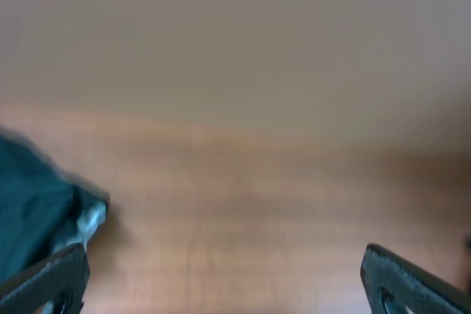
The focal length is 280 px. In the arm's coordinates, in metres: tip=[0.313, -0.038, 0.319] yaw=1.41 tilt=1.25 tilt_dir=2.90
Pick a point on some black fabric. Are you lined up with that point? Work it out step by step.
Black fabric: pixel (9, 190)
Spot straight below the gripper: below the image
Gap right in the image ≈ -0.208 m
Gap up in the image ≈ 0.161 m
Image right, in the arm's axes = (cos(yaw), sin(yaw)) = (cos(1.41), sin(1.41)) = (0.160, 0.987)
Image up, in the arm's axes = (-sin(yaw), cos(yaw)) = (-0.987, 0.160)
Move = gap right × image right + gap up × image up = -0.208 × (0.160, 0.987) + 0.161 × (-0.987, 0.160) = (-0.192, -0.180) m
Target = tip + move = (0.313, -0.038) + (-0.192, -0.180) = (0.121, -0.218) m
Distance to move = √((-0.192)² + (-0.180)²) = 0.263 m
Lined up (within 0.02 m)? 0.263 ≥ 0.02, so no
